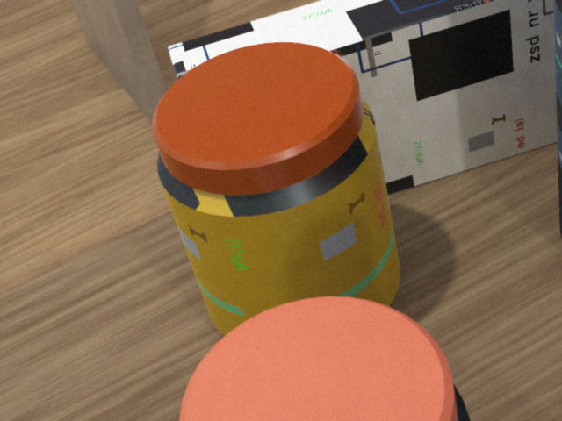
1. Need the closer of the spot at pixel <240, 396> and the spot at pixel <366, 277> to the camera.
spot at pixel <240, 396>
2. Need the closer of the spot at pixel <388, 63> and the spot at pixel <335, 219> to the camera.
spot at pixel <335, 219>
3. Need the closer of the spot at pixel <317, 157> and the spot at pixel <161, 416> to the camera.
spot at pixel <317, 157>
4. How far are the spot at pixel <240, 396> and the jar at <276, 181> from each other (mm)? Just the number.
107
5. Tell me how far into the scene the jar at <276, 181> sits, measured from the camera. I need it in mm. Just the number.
333
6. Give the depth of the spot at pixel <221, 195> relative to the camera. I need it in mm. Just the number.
342
